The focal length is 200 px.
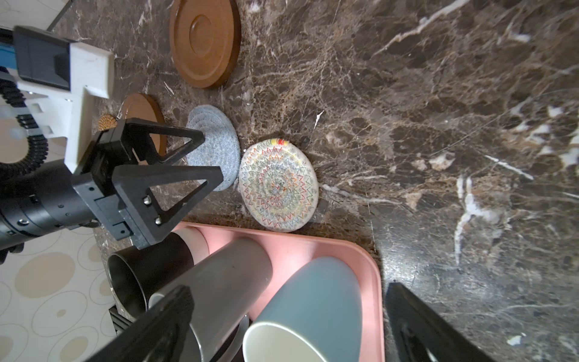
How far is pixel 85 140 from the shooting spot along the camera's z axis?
0.541ft

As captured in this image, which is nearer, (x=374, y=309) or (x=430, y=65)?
(x=430, y=65)

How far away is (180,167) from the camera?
0.174 metres

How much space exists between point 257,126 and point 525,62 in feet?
0.716

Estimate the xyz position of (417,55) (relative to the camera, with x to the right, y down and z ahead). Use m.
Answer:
(0.099, -0.089, 0.156)

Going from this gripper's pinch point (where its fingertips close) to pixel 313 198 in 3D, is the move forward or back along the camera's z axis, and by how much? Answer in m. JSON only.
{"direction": "forward", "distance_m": 0.118}

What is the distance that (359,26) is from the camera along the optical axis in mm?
170

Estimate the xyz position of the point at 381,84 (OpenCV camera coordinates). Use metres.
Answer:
(0.078, -0.075, 0.171)

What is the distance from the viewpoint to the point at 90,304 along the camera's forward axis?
61.3 cm

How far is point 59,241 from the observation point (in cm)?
56.2

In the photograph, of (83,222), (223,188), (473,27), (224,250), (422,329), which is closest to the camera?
(422,329)

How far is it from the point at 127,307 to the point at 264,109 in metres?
0.308

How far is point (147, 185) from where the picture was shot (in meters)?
0.156

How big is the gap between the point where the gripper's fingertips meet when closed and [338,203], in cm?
13.1

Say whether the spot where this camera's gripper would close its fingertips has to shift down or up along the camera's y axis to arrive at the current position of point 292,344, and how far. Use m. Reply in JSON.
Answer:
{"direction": "down", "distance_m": 0.091}

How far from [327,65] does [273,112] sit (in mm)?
70

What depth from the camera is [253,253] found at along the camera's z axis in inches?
10.00

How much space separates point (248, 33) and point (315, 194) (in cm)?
17.8

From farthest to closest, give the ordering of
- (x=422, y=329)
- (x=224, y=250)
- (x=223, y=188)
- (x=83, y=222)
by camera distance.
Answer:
(x=223, y=188), (x=224, y=250), (x=83, y=222), (x=422, y=329)

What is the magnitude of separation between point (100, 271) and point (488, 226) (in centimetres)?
91.7

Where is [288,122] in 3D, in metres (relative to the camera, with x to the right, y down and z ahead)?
(0.000, -0.057, 0.219)

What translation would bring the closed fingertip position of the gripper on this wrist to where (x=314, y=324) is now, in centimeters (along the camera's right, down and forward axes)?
(1.8, 4.0, 4.1)

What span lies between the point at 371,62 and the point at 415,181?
0.101 m

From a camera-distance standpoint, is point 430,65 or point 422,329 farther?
point 430,65

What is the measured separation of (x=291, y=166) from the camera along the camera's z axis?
22.0cm

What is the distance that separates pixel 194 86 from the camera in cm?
27.4

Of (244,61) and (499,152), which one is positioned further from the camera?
(244,61)
